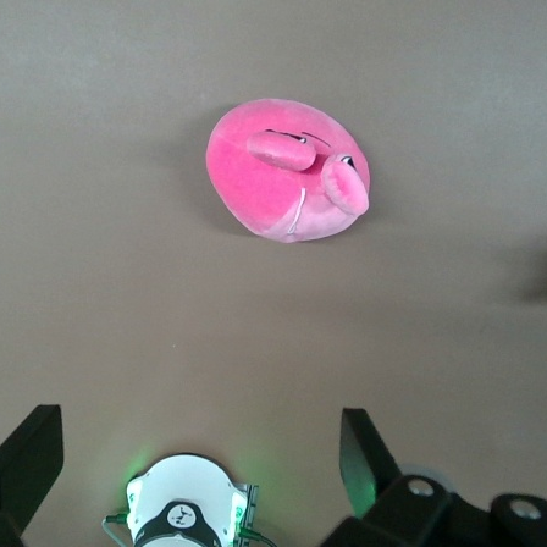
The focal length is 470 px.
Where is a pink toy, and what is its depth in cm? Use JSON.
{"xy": [289, 171], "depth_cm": 45.6}
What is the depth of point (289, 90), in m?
0.579
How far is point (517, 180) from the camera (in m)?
0.594
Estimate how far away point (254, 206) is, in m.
0.496
